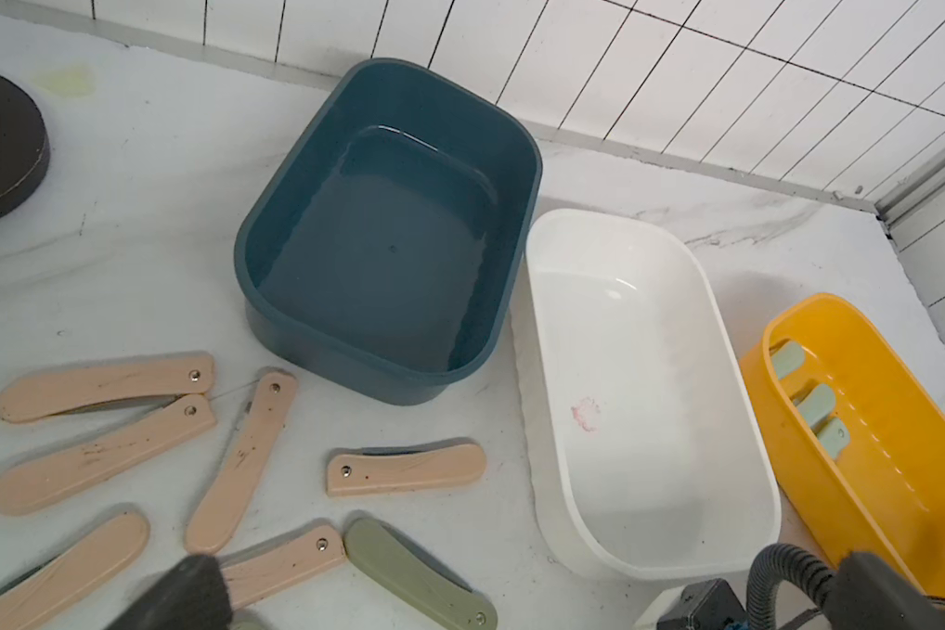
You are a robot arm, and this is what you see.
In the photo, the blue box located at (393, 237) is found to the left of the gripper.
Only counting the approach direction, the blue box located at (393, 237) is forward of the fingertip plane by 35.6 cm.
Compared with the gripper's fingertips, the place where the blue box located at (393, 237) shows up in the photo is higher.
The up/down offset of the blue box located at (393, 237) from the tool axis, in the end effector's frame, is 13.2 cm down.
